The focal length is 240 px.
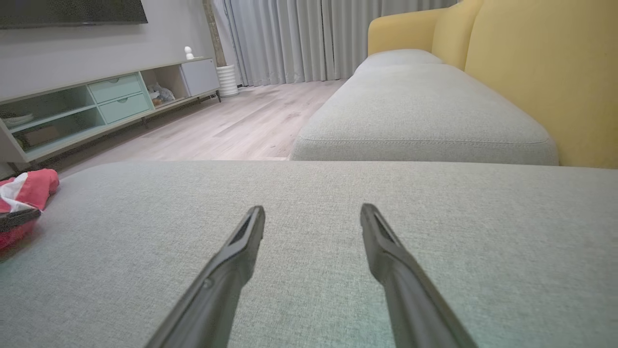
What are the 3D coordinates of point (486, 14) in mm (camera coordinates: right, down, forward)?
(740, -748, 950)

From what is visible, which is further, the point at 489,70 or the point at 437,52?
the point at 437,52

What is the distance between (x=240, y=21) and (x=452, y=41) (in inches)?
119.36

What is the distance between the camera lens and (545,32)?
1.744 ft

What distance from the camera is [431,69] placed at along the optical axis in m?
1.046

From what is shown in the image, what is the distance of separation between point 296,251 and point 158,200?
20.5 centimetres

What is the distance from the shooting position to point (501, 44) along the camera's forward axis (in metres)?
0.778

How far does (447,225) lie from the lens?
0.639ft

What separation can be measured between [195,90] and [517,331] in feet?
9.510

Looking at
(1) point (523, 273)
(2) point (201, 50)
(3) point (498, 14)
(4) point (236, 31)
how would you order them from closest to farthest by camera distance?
(1) point (523, 273), (3) point (498, 14), (2) point (201, 50), (4) point (236, 31)

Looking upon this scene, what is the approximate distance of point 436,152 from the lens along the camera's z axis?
0.468 m

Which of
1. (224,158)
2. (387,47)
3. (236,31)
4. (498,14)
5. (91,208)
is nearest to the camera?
(91,208)

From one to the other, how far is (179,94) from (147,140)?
82.7cm

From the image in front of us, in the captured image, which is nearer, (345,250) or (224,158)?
(345,250)

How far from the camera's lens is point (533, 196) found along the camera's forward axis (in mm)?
223

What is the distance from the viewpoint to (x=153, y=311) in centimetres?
15.9

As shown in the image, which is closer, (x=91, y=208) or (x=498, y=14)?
(x=91, y=208)

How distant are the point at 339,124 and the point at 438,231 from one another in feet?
1.378

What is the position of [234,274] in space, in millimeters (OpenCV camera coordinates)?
(-23, 25, 73)

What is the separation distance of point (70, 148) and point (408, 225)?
8.629ft

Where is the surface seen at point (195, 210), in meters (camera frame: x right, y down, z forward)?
(-0.123, 0.018, 0.258)

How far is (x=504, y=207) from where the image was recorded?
211mm

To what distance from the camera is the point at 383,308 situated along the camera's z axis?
0.142 meters
